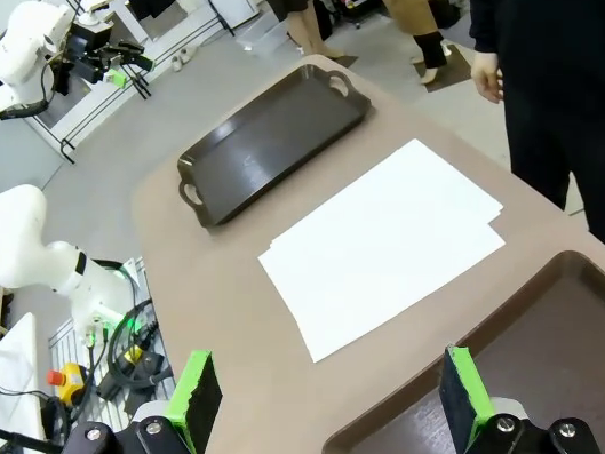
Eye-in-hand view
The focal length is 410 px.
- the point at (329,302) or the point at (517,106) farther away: point at (517,106)
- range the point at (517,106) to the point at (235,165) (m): 0.590
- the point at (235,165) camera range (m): 0.849
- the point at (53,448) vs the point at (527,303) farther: point at (53,448)
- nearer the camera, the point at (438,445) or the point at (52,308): point at (438,445)
